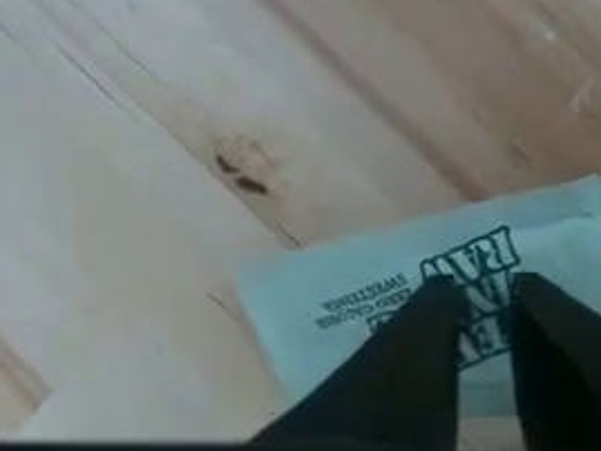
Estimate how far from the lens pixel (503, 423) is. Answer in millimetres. about 105 millimetres
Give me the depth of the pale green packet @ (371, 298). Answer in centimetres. about 11.2 centimetres
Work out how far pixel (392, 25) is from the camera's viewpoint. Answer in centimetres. about 11.3 centimetres
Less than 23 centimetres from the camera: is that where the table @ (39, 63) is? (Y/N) Y
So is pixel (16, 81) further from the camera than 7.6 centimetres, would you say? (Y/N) Y
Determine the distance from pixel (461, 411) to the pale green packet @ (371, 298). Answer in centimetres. about 2.2 centimetres
